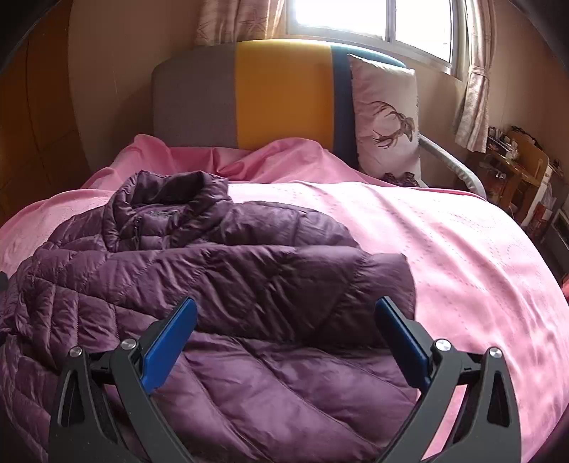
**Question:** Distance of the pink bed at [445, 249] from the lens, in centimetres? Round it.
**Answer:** 23 cm.

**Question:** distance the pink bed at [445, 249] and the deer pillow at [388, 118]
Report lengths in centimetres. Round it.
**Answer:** 65 cm.

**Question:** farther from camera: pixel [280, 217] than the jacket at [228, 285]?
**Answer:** Yes.

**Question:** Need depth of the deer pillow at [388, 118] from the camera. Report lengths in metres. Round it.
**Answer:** 0.65 m.

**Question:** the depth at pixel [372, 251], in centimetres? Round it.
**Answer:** 23 cm.

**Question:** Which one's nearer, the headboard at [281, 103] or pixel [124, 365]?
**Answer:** Pixel [124, 365].

